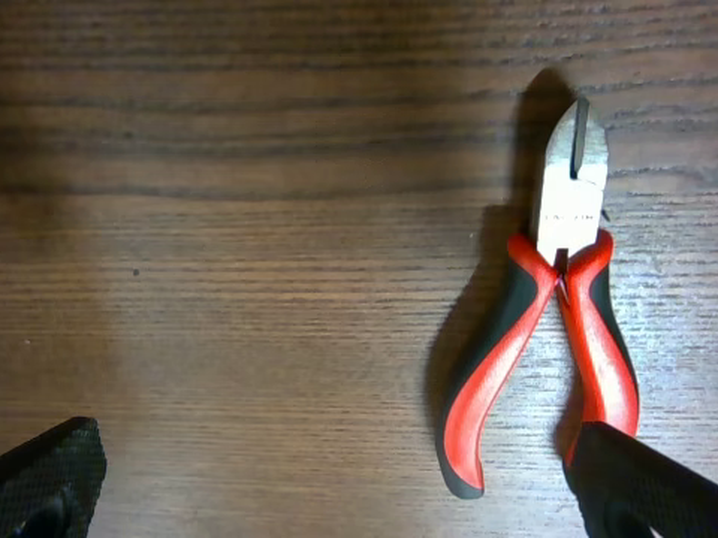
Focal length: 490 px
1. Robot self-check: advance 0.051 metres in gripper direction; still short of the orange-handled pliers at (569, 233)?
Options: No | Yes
No
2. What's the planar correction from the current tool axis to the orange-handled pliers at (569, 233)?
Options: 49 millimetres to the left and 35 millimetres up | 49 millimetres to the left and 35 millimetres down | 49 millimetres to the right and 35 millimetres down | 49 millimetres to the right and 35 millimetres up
49 millimetres to the right and 35 millimetres up
